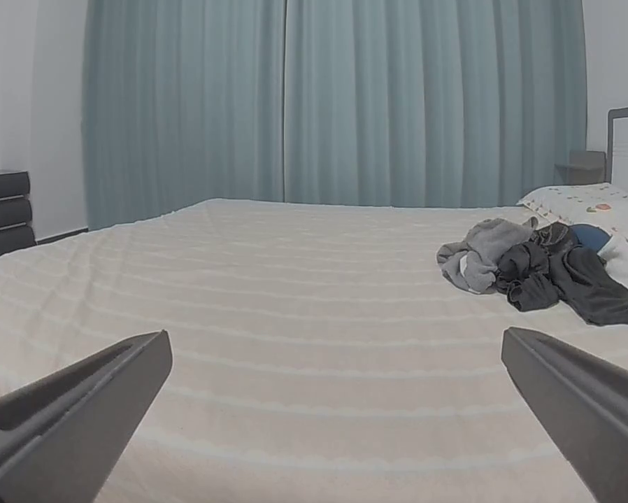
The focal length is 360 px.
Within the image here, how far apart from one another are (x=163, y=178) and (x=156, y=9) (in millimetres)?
1126

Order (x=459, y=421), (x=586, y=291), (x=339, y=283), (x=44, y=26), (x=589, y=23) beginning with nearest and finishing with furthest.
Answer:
1. (x=459, y=421)
2. (x=586, y=291)
3. (x=339, y=283)
4. (x=589, y=23)
5. (x=44, y=26)

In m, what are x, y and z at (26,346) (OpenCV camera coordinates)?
(-0.435, 0.167, 0.481)

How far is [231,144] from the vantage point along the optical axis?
2023 millimetres

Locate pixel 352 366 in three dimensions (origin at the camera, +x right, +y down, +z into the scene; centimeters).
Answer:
(5.1, 15.9, 50.0)

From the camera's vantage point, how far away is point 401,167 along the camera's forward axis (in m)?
1.84

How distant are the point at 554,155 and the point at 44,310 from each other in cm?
219.8

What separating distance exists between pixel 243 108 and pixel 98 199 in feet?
4.41

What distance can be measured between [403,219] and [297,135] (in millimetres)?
867

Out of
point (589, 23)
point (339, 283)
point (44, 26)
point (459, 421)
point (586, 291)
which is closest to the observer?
point (459, 421)

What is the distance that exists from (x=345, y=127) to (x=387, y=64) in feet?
1.35

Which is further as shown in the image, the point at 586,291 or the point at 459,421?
the point at 586,291

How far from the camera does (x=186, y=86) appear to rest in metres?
2.00

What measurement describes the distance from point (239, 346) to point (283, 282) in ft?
0.81

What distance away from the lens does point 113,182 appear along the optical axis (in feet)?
7.68

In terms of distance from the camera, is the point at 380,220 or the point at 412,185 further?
the point at 412,185

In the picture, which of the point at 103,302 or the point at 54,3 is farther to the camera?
the point at 54,3

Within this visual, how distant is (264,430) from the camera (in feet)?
1.28

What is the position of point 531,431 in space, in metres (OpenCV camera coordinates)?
(0.226, 0.205, 0.346)

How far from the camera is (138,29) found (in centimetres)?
198.4

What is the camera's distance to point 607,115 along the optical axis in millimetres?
1336

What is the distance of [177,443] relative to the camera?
1.193ft

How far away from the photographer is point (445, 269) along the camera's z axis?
0.75m
